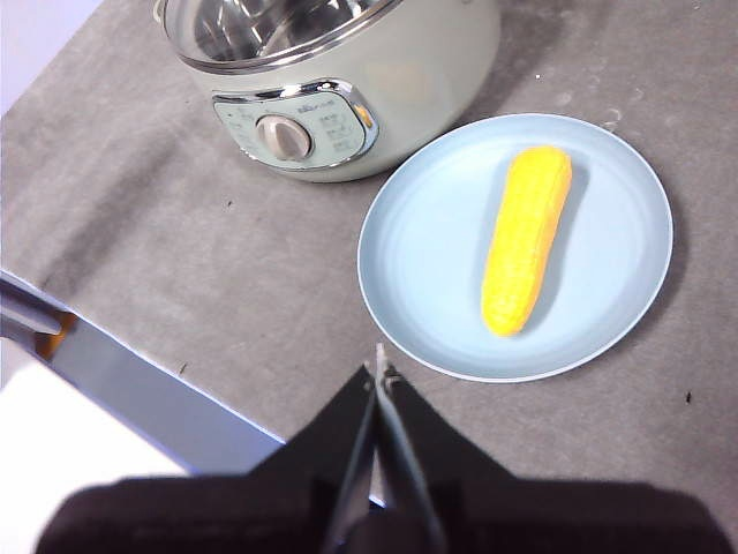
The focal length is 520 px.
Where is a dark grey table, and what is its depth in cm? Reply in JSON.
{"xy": [174, 231], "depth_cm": 49.5}
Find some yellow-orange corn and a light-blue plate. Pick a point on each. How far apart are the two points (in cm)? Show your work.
Yellow-orange corn: at (527, 237), depth ≈ 31.6 cm
Light-blue plate: at (415, 247), depth ≈ 38.4 cm
Difference in the image plane ≈ 6.3 cm
Depth difference = 38.4 - 31.6 = 6.8 cm
Distance = sqrt(difference in the image plane^2 + depth difference^2) = sqrt(6.3^2 + 6.8^2) = 9.3 cm
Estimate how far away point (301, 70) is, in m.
0.33
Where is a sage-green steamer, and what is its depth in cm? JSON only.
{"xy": [427, 69], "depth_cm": 35.1}
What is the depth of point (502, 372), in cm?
31.0
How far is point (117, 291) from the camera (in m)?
0.48
